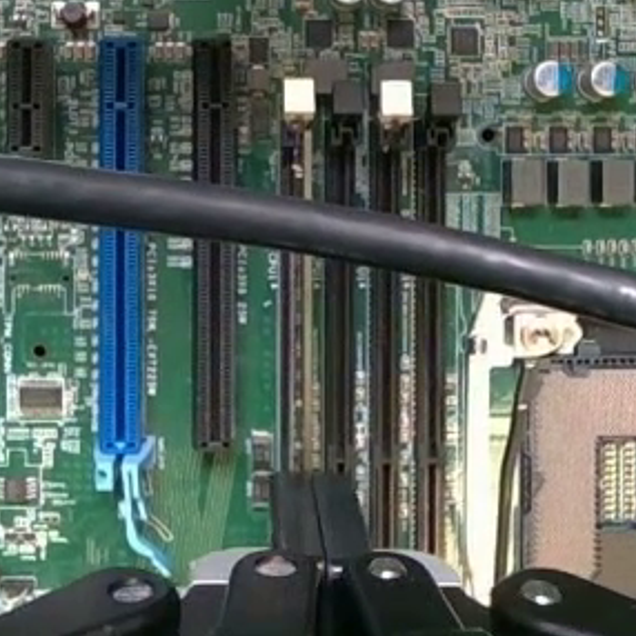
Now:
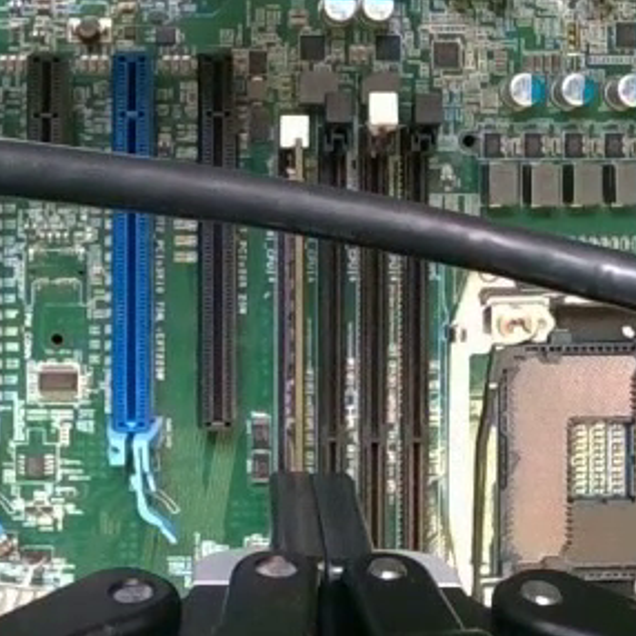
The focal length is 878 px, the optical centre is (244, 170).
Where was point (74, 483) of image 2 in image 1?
[58, 508]
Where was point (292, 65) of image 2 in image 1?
[296, 52]
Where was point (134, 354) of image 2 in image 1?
[123, 368]
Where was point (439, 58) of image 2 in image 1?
[456, 45]
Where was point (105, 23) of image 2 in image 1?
[92, 6]
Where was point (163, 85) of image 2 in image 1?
[155, 74]
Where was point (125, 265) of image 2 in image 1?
[114, 271]
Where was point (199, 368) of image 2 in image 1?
[194, 382]
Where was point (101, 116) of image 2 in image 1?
[87, 108]
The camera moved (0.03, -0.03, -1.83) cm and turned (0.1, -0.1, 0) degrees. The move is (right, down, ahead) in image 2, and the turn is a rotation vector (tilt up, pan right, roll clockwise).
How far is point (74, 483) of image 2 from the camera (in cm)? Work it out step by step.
Match in image 1: (58, 508)
Lens distortion: small
With the camera's turn undone = (58, 508) rotated by (-0.1, 0.1, 0) degrees = (59, 510)
Parallax in y = 510 - 483 = 27 px
Pixels from centre = 510 - 170 = 340 px
Depth = (focal length * move down - pixels from centre * move ahead) / parallax = (878 * (-0.03) - 340 * (-1.83)) / 27 = (-26.34 - (-622.2)) / 27 = 595.86 / 27 = 22.1 cm
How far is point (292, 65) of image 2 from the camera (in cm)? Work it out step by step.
Match in image 1: (296, 52)
Lens distortion: small
With the camera's turn undone = (296, 52) rotated by (-0.1, 0.1, 0) degrees = (298, 54)
Parallax in y = 54 - 65 = -11 px
Pixels from centre = 54 - 170 = -116 px
Depth = (focal length * move down - pixels from centre * move ahead) / parallax = (878 * (-0.03) - (-116) * (-1.83)) / (-11) = (-26.34 - 212.28) / (-11) = -238.62 / (-11) = 21.7 cm
